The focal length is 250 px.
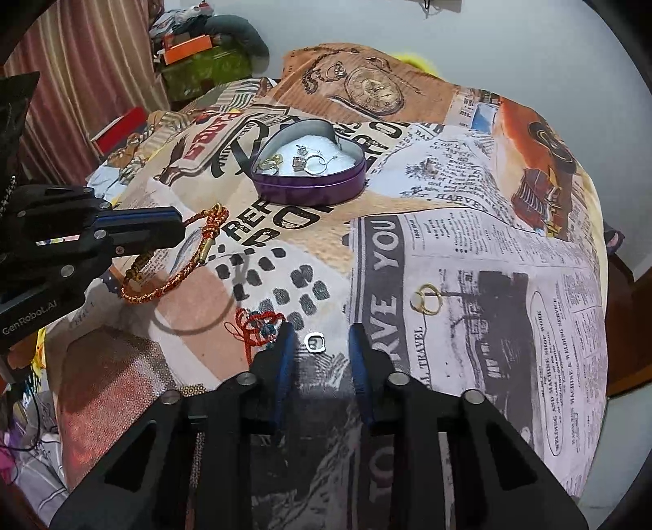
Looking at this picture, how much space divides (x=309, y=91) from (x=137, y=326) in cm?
49.7

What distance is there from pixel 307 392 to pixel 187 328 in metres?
0.071

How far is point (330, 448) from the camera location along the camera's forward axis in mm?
89

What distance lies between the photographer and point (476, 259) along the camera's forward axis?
14.7cm

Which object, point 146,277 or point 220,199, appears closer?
point 146,277

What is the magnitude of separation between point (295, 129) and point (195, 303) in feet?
0.663

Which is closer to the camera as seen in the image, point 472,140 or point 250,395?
point 250,395

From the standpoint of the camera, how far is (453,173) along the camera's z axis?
220mm

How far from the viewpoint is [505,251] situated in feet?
0.508

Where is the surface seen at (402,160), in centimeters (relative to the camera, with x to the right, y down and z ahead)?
(8.9, -11.4, 23.6)

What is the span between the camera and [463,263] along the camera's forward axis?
0.146 meters

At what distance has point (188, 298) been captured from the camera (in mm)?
131

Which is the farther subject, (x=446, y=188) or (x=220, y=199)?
(x=220, y=199)

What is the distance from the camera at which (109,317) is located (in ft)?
0.391

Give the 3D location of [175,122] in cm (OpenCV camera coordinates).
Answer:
(-51.8, -53.6, 69.1)

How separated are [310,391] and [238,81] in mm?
1161

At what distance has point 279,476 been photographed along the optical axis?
3.07 inches

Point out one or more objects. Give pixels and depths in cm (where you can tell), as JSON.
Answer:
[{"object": "red knotted string charm", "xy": [261, 326]}, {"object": "thin gold ring", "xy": [427, 300]}, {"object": "red-and-gold braided cord bracelet", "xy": [171, 281]}, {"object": "small silver square ring", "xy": [315, 341]}, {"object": "newspaper-print cloth", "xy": [469, 228], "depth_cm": 15.6}]
